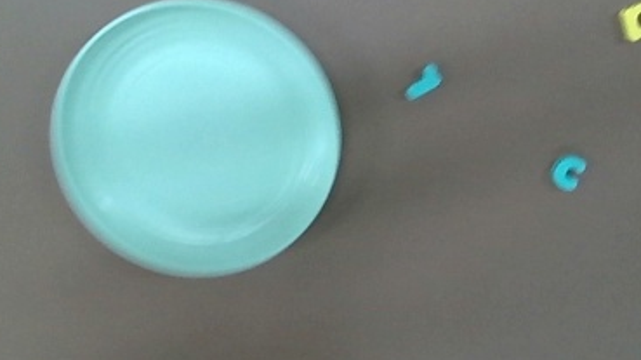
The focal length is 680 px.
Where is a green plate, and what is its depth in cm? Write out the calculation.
Position in the image: (197, 133)
Edges: (51, 136), (339, 136)
Size in the image = 339 - 51 = 288 px
Real size: about 19.8 cm
Distance from the camera = focal length * real size / size in the image = 680 * 19.8 / 288 = 46.8 cm
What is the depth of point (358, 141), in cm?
49.8
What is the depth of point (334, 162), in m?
0.476
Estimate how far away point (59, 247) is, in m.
0.512
